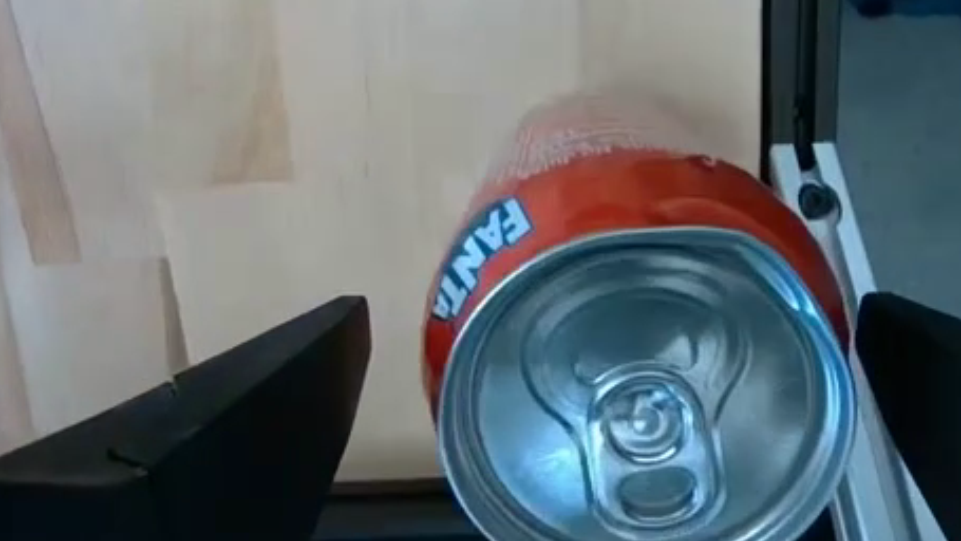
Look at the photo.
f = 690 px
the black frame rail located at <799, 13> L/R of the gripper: right
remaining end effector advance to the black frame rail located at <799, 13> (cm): 10.6
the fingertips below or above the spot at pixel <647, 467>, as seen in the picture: above
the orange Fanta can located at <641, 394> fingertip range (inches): 0.8
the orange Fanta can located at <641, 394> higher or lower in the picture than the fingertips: lower
